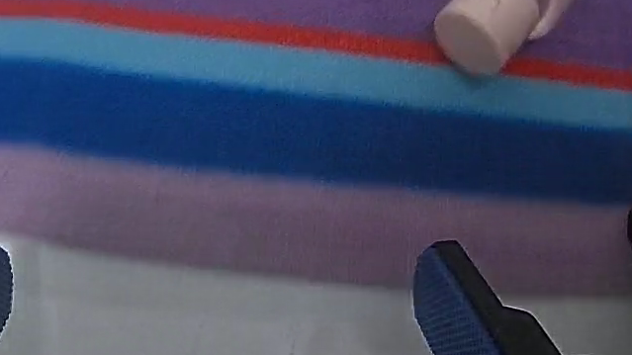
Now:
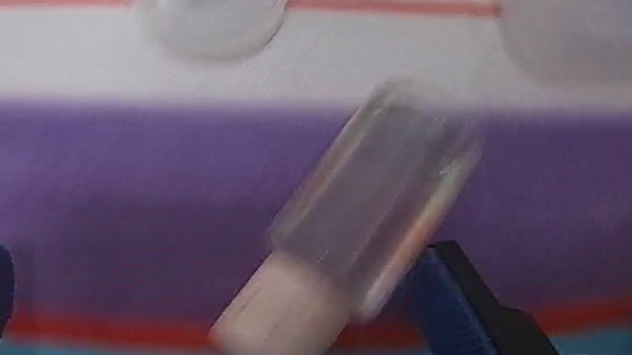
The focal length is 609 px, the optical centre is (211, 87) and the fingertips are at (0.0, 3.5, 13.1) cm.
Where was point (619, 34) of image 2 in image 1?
out of view
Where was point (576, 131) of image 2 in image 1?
out of view
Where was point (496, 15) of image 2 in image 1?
out of view
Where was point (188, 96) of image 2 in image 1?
out of view
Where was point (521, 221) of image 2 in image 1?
[630, 6]
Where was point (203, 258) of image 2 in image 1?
out of view
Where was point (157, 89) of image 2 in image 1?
out of view
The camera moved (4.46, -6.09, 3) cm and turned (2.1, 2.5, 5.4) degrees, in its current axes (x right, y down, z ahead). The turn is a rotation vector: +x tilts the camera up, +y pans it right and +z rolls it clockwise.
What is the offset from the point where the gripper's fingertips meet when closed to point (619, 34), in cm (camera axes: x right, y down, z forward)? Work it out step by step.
Same point in image 1: out of view, so can't triangulate
Depth by eye ~ 12.1 cm
Right of the camera ~ 9.7 cm
Down from the camera ~ -1.3 cm
From the fingertips = (right, down, depth) - fingertips = (9.7, -1.3, 12.1) - (0.0, 3.5, 13.1) = (9.7, -4.8, -1.0) cm
Would closing now pinch that exact spot? no
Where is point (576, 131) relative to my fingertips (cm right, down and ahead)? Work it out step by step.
Same point in image 1: out of view, so can't triangulate
Depth by eye ~ 13.3 cm
Right of the camera ~ 9.2 cm
Down from the camera ~ 1.1 cm
From the fingertips = (right, down, depth) - fingertips = (9.2, 1.1, 13.3) - (0.0, 3.5, 13.1) = (9.2, -2.4, 0.2) cm
Would closing now pinch that exact spot? no
